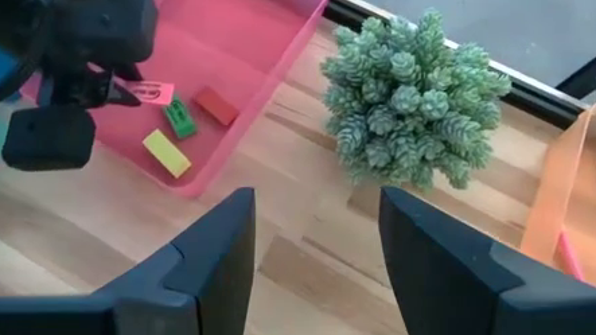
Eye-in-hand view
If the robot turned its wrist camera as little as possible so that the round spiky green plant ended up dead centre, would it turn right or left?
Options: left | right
right
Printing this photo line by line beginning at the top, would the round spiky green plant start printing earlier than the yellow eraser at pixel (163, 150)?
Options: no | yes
yes
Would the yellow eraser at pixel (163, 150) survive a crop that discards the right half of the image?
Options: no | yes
yes
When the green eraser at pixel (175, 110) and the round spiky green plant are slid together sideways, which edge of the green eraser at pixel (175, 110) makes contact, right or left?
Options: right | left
right
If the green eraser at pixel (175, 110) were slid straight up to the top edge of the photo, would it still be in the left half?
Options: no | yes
yes
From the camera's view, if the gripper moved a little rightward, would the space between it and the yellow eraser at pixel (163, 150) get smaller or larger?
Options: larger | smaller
larger
